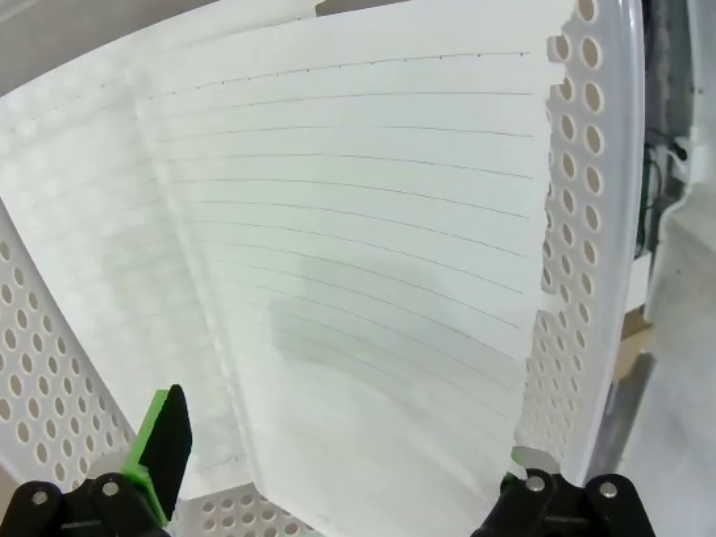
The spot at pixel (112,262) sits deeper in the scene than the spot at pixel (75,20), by 4.7 centimeters.
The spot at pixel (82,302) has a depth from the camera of 17.4 centimeters.
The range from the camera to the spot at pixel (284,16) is 13.5 centimeters.
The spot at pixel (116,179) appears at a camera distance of 15.5 centimeters.
